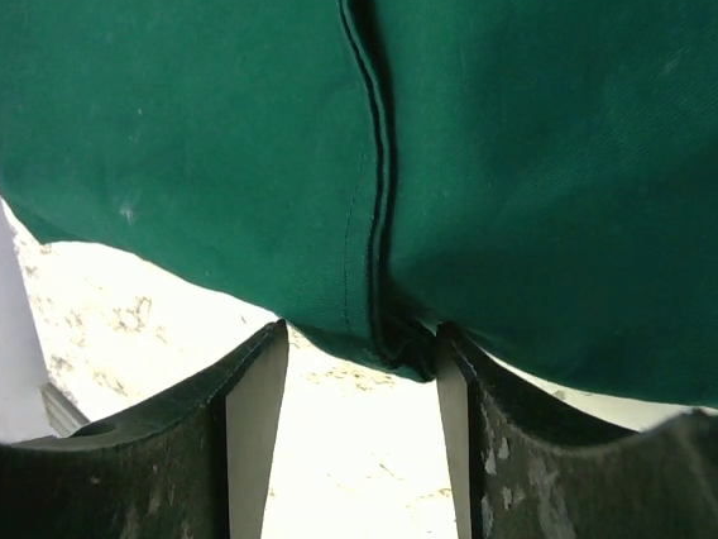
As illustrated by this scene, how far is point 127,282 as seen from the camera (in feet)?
1.406

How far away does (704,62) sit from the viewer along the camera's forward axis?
0.081m

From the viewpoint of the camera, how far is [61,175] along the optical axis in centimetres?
25.8

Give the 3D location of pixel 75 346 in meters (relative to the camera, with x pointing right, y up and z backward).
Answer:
(-0.333, -0.090, -0.591)

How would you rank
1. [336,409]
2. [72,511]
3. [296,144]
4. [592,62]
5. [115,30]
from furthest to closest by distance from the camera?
[336,409], [115,30], [296,144], [592,62], [72,511]

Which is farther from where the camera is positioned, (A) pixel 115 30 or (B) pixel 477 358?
(A) pixel 115 30

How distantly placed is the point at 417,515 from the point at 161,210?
0.612 ft

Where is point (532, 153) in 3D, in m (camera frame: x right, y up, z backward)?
(0.035, 0.023, -0.099)

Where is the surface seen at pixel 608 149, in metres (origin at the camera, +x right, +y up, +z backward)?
(0.048, 0.023, -0.093)

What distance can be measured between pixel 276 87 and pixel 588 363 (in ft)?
0.386

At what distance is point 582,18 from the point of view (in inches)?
3.41

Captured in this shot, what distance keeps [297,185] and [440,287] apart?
0.053 m

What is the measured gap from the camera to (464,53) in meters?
0.096

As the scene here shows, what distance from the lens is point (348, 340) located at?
0.139 m

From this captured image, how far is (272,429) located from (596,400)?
110 millimetres

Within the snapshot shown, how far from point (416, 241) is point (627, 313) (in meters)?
0.052

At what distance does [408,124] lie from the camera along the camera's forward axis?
0.111 metres

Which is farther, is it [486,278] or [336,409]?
[336,409]

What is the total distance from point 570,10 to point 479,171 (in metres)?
0.033

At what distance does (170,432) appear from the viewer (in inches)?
2.87

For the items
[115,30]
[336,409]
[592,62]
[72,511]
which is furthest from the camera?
[336,409]

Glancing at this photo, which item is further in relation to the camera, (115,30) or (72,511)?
(115,30)

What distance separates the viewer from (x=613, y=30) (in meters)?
0.086
